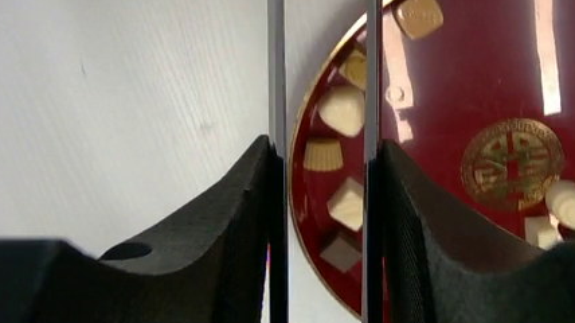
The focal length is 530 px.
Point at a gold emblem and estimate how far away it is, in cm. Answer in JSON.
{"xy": [513, 159], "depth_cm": 35.5}
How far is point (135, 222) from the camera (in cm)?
37.4
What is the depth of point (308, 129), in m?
0.333
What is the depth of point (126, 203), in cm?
36.9
